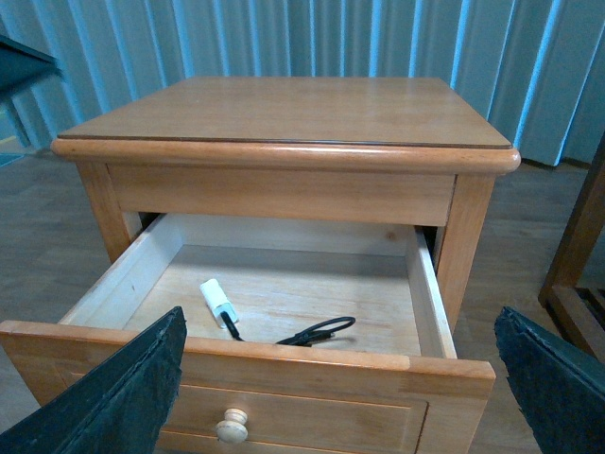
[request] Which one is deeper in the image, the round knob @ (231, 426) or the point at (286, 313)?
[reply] the point at (286, 313)
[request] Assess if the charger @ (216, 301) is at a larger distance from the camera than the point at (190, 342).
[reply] yes
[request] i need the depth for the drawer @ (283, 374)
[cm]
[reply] 27cm
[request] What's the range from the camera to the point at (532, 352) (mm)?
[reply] 83mm
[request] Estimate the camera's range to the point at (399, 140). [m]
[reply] 0.37m
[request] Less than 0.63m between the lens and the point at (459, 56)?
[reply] no
